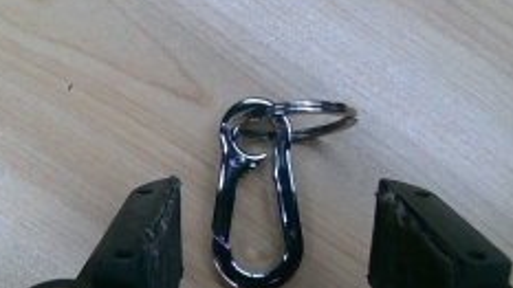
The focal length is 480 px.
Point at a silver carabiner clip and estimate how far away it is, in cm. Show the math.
Location: (254, 108)
Endpoints: (216, 195), (296, 195)
Apparent size = 296 - 216 = 80 px
Actual size ~ 2.0 cm
Distance from the camera = focal length * actual size / apparent size = 480 * 2.0 / 80 = 12.0 cm
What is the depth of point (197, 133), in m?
0.125
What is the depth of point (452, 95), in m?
0.130
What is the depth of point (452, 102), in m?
0.130
